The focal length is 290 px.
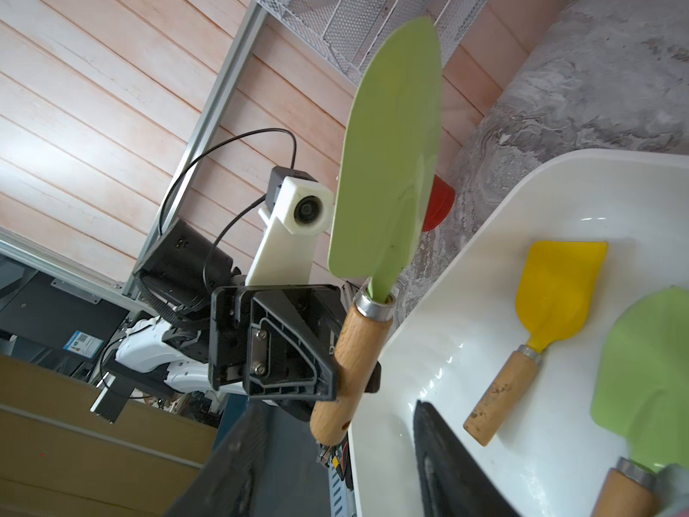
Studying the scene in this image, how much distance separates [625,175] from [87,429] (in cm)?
233.0

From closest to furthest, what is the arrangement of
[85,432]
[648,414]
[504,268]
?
[648,414]
[504,268]
[85,432]

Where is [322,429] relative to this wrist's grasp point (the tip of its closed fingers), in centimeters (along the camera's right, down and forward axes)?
(-1.2, 3.4, 5.7)

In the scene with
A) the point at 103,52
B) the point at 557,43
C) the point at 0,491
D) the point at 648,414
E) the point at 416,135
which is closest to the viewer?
the point at 416,135

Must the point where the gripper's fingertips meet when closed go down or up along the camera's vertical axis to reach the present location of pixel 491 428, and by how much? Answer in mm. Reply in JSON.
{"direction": "down", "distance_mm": 81}

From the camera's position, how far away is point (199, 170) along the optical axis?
23.38 inches

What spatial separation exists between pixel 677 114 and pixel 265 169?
1.906 ft

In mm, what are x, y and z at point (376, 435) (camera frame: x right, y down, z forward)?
(36, 186, 328)

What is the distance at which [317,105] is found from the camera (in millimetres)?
571

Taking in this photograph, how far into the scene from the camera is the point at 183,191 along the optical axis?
1.921 ft

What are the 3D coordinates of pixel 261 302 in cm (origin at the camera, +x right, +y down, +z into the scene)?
(-5.0, 2.5, 17.5)

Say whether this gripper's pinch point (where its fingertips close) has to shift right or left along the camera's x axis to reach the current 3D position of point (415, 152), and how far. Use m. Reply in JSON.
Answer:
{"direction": "right", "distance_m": 0.027}

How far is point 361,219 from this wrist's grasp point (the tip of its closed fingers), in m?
0.065

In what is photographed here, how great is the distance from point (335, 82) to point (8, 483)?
2.175 m

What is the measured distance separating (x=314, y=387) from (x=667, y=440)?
20.5cm

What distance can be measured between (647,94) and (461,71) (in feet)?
1.095

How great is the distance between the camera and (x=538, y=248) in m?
0.281

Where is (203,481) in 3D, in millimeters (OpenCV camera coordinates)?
(-31, 46, 64)

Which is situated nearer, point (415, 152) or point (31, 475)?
point (415, 152)

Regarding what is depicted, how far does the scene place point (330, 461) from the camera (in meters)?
0.448

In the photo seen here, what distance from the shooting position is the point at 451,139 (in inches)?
23.57

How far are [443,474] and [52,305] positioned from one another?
0.946 meters

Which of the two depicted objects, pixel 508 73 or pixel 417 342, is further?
pixel 508 73

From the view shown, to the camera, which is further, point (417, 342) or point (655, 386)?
point (417, 342)

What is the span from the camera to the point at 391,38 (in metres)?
0.095

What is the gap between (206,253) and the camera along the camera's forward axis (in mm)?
227

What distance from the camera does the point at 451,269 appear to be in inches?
12.03
